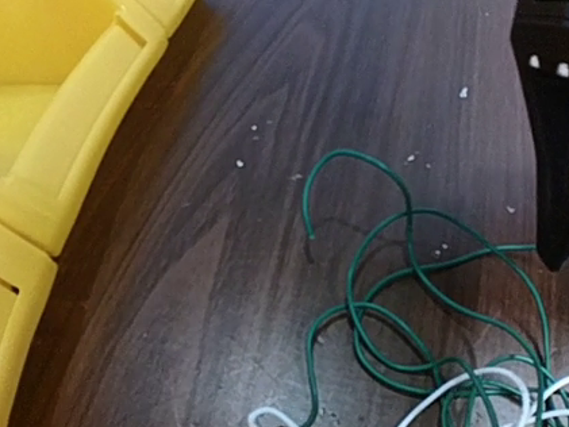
**Would the point at x=506, y=246 be more than 20 inches from the camera in this shot?
Options: Yes | No**
No

**Depth to the point at x=97, y=7, please.
Options: 21 inches | 12 inches | 4 inches | 7 inches**
7 inches

**From this vantage point, how far off is the point at x=295, y=245?
Options: 5 inches | 7 inches**
7 inches

**Report the depth value at the point at x=120, y=399.
Options: 11 inches | 5 inches**
5 inches

**Distance of the point at x=558, y=129 from the lens?
Options: 3 inches | 15 inches | 8 inches | 5 inches**
5 inches

